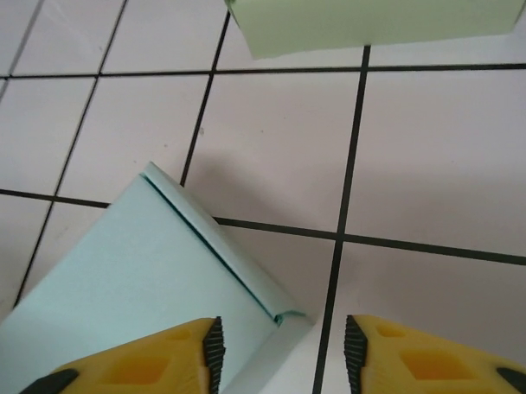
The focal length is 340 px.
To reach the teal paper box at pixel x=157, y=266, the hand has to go left.
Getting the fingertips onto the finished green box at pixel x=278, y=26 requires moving 0 centimetres to the left, 8 centimetres up and 15 centimetres forward.
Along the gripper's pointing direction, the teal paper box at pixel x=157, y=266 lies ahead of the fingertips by 6 centimetres.
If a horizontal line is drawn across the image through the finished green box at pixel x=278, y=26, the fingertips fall below it.
